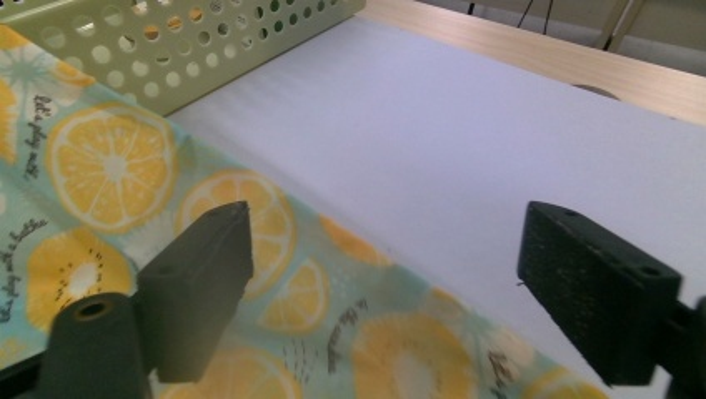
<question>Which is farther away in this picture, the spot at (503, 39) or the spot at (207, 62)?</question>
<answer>spot at (503, 39)</answer>
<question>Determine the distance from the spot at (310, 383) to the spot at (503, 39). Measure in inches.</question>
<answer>13.0</answer>
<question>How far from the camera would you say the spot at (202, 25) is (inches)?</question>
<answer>8.9</answer>
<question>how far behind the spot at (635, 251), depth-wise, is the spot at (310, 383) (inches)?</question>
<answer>2.3</answer>
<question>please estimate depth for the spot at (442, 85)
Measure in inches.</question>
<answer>9.6</answer>
